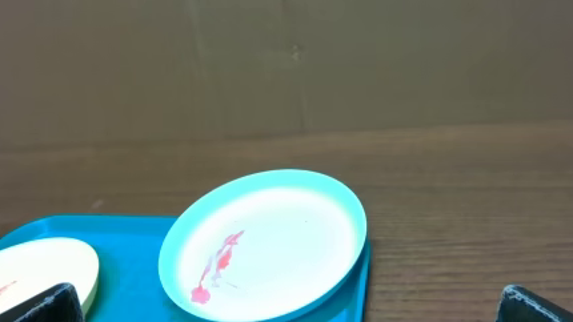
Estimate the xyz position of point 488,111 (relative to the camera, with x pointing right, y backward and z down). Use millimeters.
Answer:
(271, -577, -67)

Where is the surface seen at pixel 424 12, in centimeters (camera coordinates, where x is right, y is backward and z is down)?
(17.5, -54.2, -18.8)

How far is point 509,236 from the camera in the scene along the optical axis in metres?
0.37

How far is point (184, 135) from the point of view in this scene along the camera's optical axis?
28.18 inches

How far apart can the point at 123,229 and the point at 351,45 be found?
371 mm

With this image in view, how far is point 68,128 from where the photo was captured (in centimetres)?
77.3

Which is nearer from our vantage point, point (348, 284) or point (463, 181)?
point (348, 284)

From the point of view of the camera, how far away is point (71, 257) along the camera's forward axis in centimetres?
43.1

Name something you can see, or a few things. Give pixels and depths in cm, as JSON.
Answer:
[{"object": "light blue plate", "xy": [279, 241], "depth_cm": 40.2}]

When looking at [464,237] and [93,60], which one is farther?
[93,60]

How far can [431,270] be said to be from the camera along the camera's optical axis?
35.3cm

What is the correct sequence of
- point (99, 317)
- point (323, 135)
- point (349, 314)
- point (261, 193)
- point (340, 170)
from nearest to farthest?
point (349, 314) < point (99, 317) < point (261, 193) < point (340, 170) < point (323, 135)

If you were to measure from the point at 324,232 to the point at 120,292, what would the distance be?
0.19 m

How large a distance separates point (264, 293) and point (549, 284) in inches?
8.47

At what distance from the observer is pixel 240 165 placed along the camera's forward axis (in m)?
0.59

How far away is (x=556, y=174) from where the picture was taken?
443 mm

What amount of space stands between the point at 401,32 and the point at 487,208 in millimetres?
263

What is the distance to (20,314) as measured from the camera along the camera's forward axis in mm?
77
